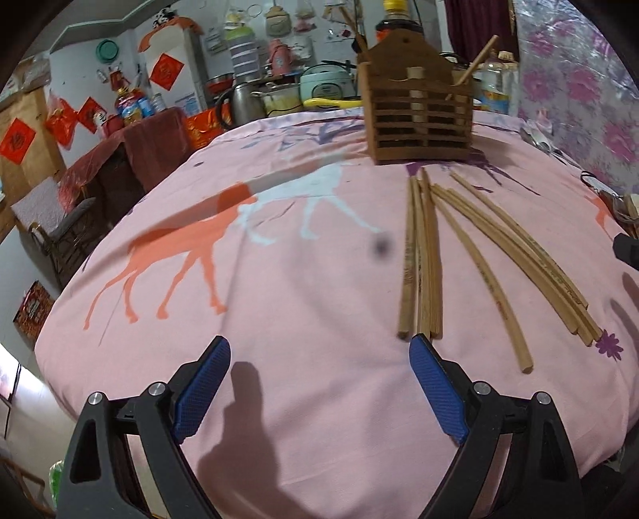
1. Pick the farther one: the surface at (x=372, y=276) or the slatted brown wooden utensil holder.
the slatted brown wooden utensil holder
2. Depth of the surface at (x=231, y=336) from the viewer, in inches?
5.3 inches
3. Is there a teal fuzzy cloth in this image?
no
